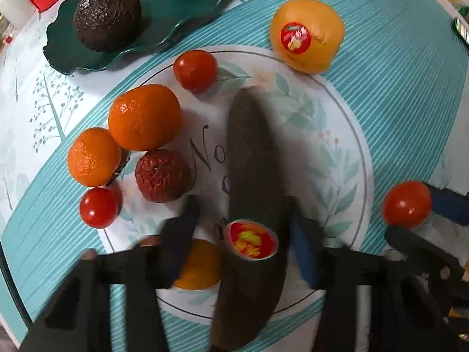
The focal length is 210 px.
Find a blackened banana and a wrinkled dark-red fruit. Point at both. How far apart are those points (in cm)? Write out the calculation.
Blackened banana: pixel (253, 190), depth ≈ 10.3 cm
Wrinkled dark-red fruit: pixel (162, 175), depth ≈ 10.8 cm
Gap in the image plane ≈ 4.8 cm
Depth gap = 10.8 - 10.3 = 0.5 cm
Straight-line distance = √(gap in the image plane² + depth gap²) = √(4.8² + 0.5²) = 4.8 cm
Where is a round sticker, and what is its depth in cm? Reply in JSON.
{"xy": [251, 239], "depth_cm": 9.4}
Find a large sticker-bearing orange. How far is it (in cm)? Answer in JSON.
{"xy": [307, 35], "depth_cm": 10.9}
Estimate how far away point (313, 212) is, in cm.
12.5
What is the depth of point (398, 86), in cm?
14.6
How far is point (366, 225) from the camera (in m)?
0.121
